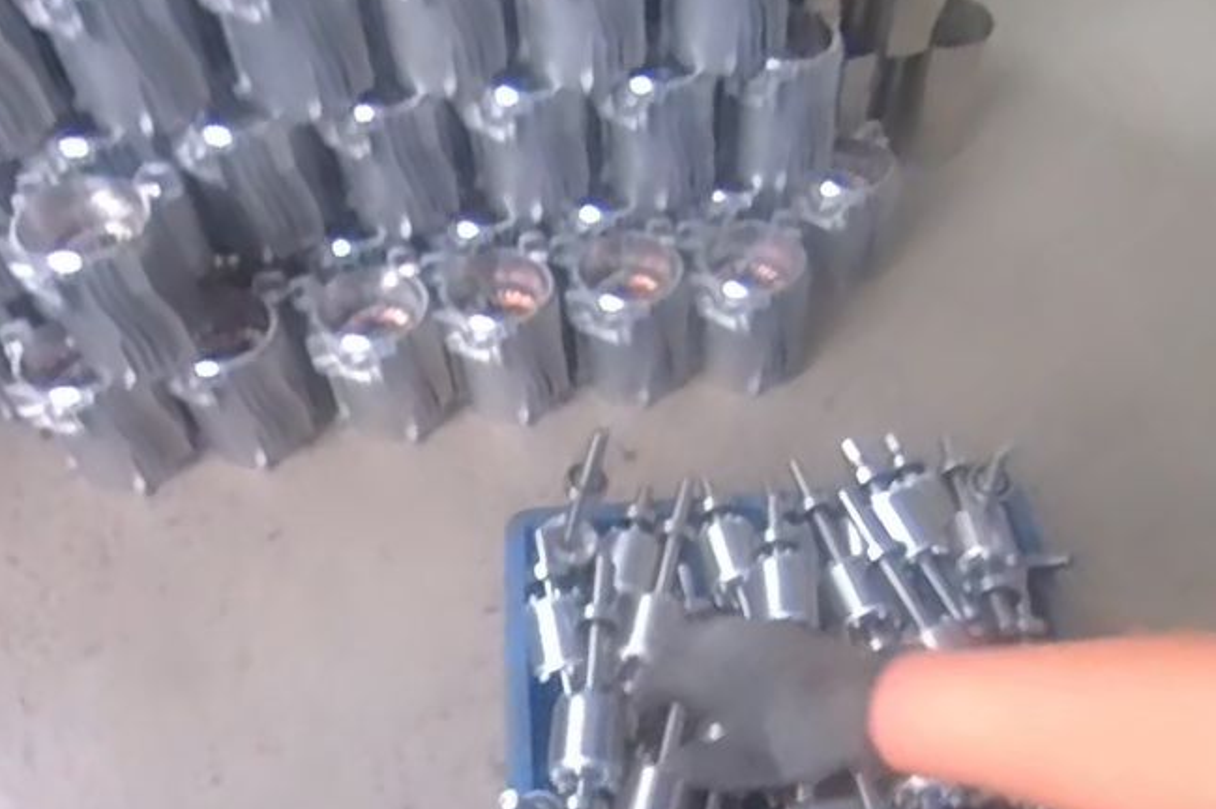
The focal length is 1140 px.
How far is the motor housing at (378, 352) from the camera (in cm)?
105.6
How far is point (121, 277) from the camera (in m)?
0.851
